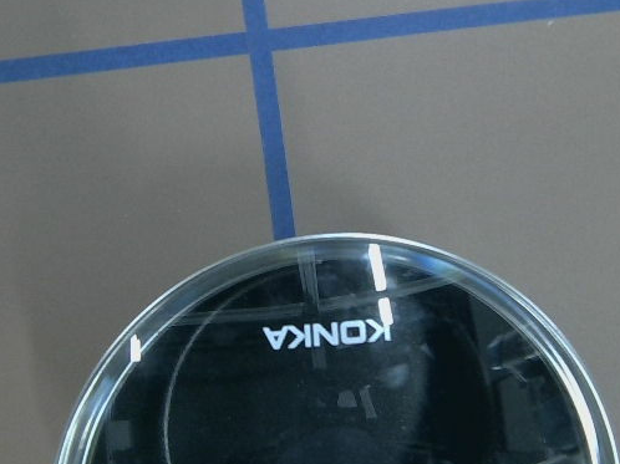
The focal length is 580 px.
deeper object, point column 446, row 154 vs point column 131, row 371 = point column 446, row 154
point column 56, row 320 range from camera (cm) = 26.6
measured depth of point column 288, row 11 (cm) = 26.7
point column 511, row 269 z-depth (cm) = 26.7
point column 4, row 283 distance to camera (cm) = 26.6
